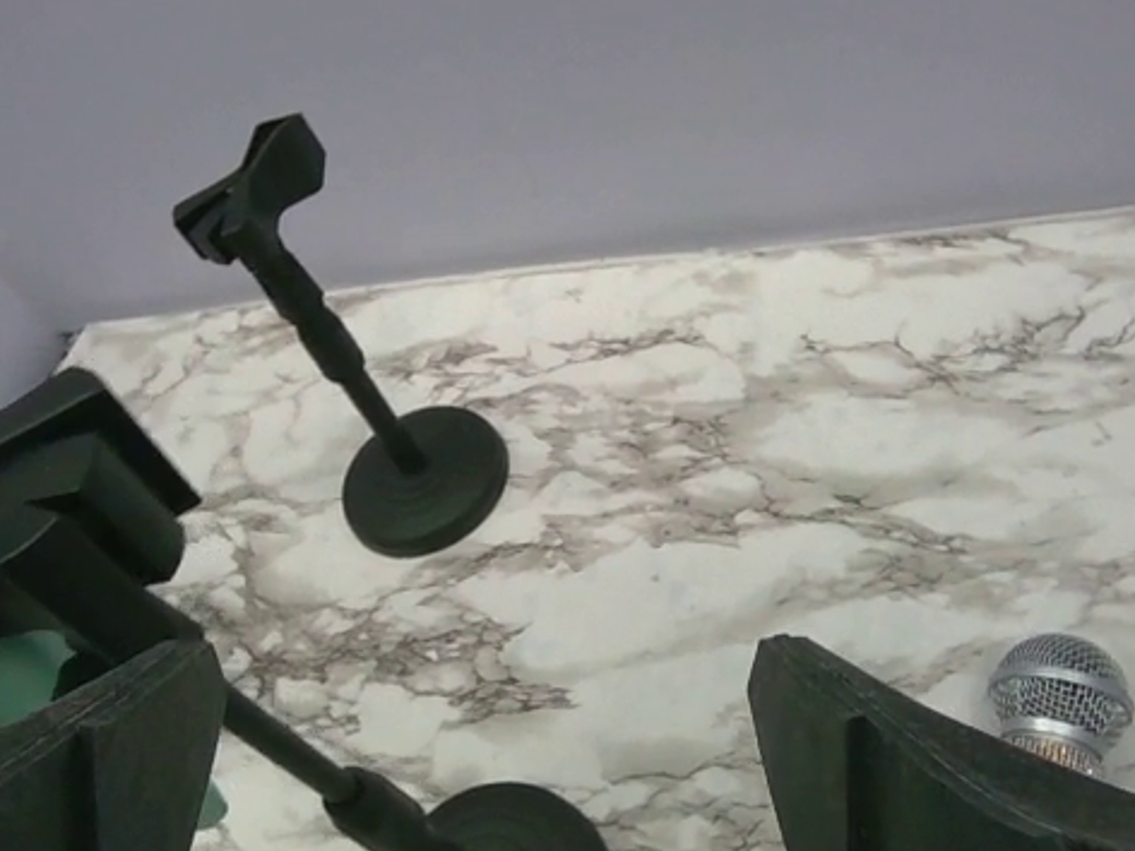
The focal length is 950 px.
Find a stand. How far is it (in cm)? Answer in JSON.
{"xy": [429, 474], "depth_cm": 57.8}
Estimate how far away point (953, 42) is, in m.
0.49
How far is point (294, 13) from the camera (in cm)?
56.9
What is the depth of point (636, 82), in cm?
55.8
